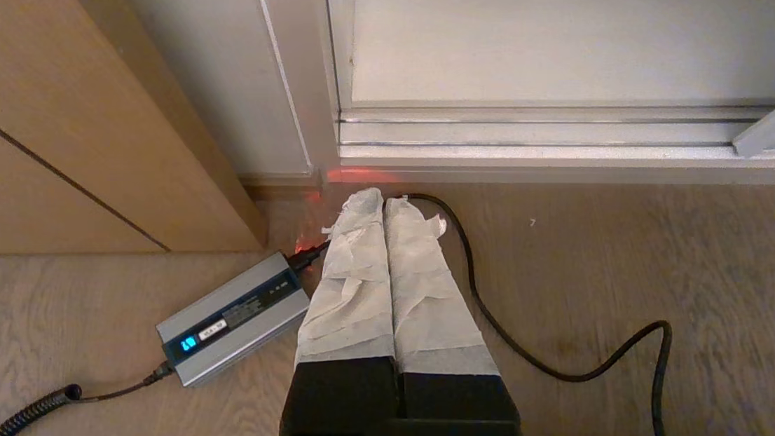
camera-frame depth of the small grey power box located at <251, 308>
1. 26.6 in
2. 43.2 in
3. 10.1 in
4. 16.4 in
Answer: 1.
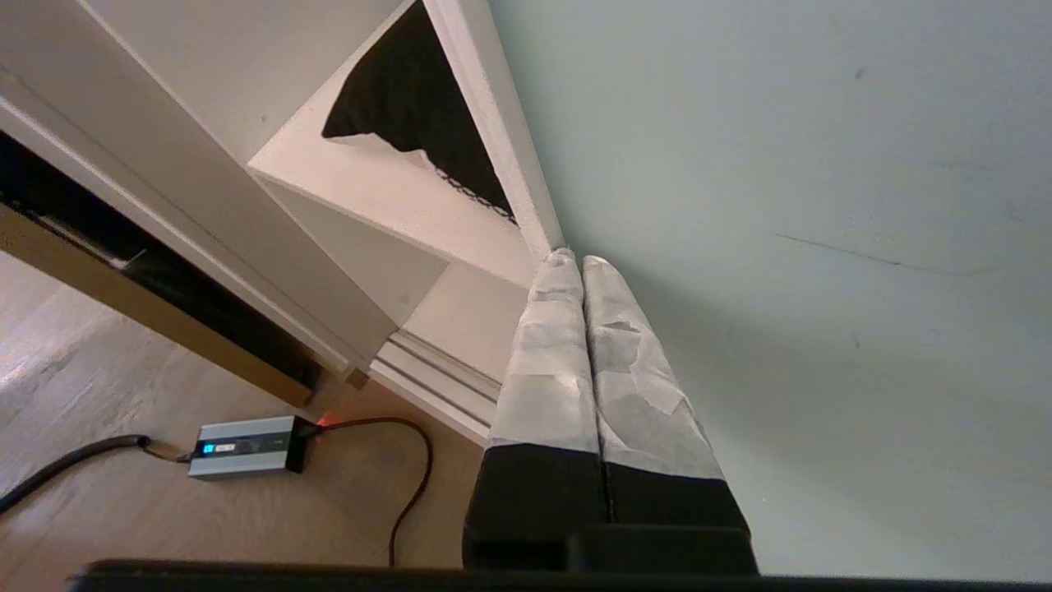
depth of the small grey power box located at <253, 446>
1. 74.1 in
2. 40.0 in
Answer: 2.
